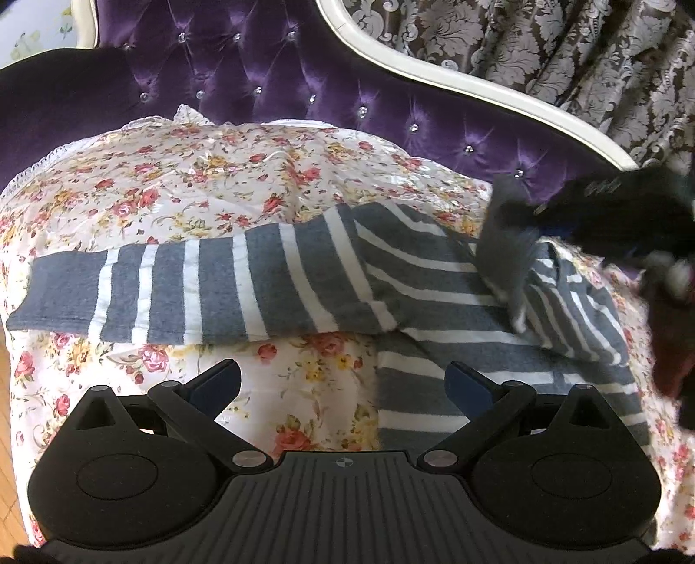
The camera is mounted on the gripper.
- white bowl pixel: not found
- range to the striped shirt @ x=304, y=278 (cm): 23.2
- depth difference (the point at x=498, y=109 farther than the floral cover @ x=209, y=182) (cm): 11.0
